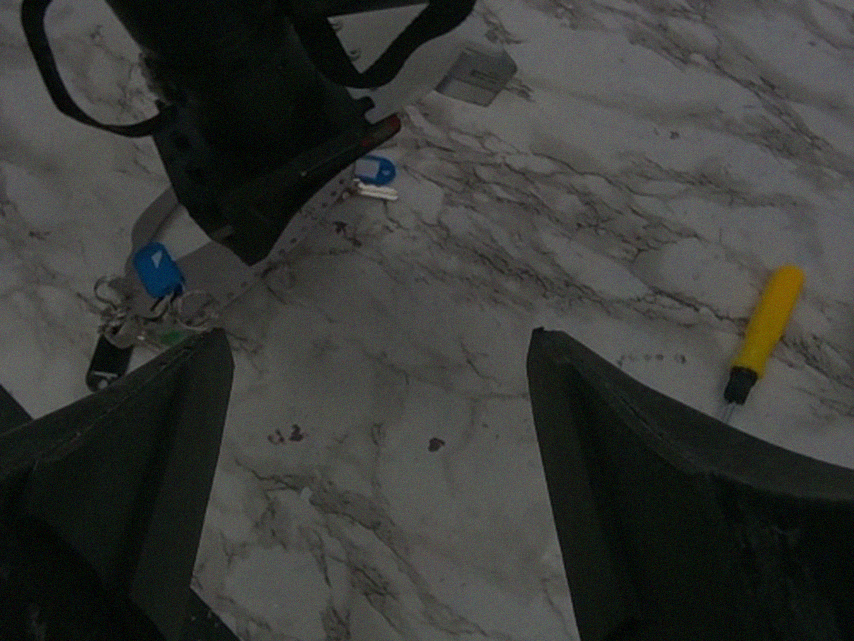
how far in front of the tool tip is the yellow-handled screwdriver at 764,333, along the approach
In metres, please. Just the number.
0.136
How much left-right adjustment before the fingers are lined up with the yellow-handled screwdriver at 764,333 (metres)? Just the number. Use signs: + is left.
-0.218
